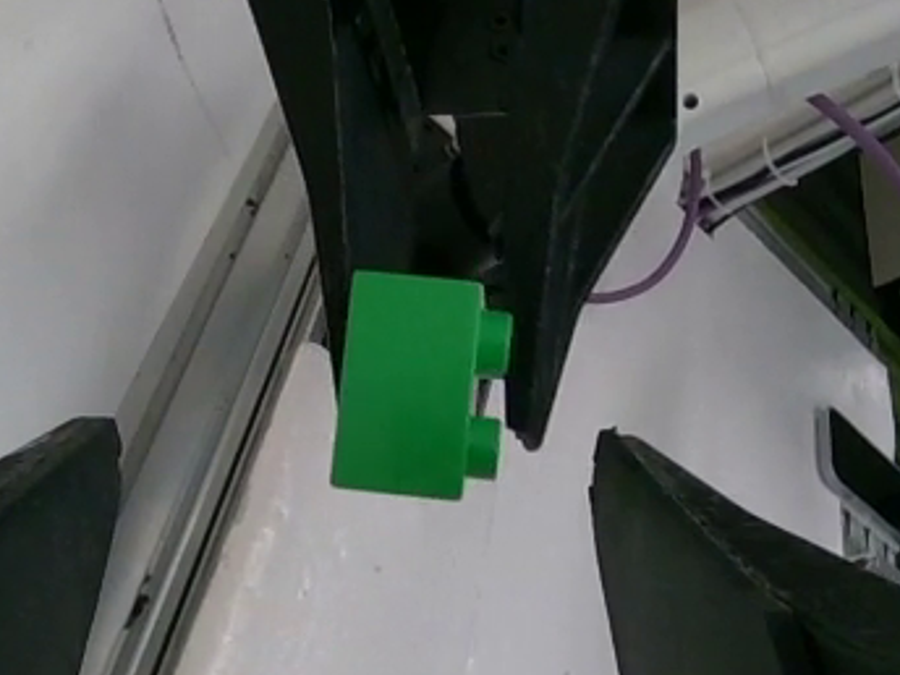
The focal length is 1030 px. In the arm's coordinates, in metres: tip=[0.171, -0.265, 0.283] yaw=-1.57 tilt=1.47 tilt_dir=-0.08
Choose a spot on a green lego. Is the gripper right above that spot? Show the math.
Green lego: at (417, 385)
Spot straight below the gripper: (348, 451)
Error right in the picture: about 0.005 m
Error up in the picture: about 0.009 m
Picture right, in the arm's axes = (cos(yaw), sin(yaw)) = (cos(-1.57), sin(-1.57)) = (0.001, -1.000)
Picture up, in the arm's axes = (-sin(yaw), cos(yaw)) = (1.000, 0.001)
Move = error right * picture right + error up * picture up = 0.005 * (0.001, -1.000) + 0.009 * (1.000, 0.001) = (0.009, -0.005) m
Goal = tip + move = (0.171, -0.265) + (0.009, -0.005) = (0.180, -0.270) m
Distance to move = sqrt(0.009^2 + (-0.005)^2) = 0.010 m
Lined up (within 0.02 m)? 0.010 < 0.02, so yes
